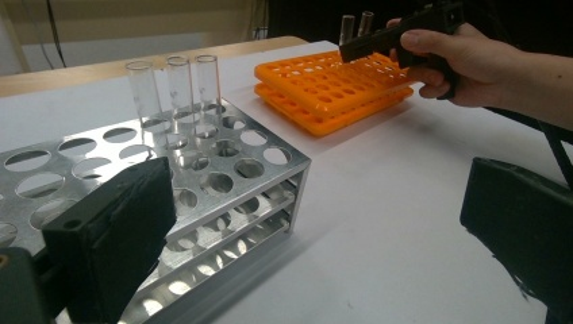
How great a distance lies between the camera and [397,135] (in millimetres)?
387

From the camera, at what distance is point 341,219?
258mm

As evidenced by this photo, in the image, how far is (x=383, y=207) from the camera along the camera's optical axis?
0.277 metres

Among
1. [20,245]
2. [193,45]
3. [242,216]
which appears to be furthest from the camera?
[193,45]

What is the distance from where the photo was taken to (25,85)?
0.374 meters

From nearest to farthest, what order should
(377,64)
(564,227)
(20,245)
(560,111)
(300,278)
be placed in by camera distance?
1. (564,227)
2. (20,245)
3. (300,278)
4. (560,111)
5. (377,64)

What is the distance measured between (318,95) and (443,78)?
0.155 m

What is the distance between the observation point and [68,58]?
1331 mm

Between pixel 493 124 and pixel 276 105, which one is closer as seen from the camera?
pixel 276 105

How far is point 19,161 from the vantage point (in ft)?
0.510

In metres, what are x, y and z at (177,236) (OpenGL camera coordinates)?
(-0.052, -0.036, -0.140)

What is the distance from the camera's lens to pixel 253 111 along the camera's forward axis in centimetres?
37.8

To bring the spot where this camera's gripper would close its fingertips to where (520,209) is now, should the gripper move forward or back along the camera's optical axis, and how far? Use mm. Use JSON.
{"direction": "back", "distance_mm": 37}

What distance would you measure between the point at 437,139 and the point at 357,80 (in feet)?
0.442

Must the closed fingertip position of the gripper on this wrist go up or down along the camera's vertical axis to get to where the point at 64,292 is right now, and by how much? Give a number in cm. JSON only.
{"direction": "down", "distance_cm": 2.3}

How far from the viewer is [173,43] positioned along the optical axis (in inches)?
64.00

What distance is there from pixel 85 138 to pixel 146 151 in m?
0.040

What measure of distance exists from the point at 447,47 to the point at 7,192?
1.242ft

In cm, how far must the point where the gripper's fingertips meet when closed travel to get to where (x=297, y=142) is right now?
23.0

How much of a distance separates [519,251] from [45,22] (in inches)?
64.83

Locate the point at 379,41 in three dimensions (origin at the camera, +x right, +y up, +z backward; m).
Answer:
(0.113, 0.147, -0.356)

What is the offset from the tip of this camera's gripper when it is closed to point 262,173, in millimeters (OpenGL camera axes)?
(-24, -5, -66)

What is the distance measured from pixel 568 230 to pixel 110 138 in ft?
0.710

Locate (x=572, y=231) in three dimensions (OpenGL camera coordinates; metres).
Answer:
(0.063, -0.015, -0.064)

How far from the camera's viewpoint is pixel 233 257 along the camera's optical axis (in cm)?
19.5
